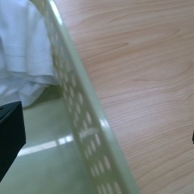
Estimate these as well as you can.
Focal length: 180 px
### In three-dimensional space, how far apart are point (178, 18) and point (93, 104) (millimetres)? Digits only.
271

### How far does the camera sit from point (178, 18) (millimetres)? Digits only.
295

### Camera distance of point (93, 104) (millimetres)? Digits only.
104

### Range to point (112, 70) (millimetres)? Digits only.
224

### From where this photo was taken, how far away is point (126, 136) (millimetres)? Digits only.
186

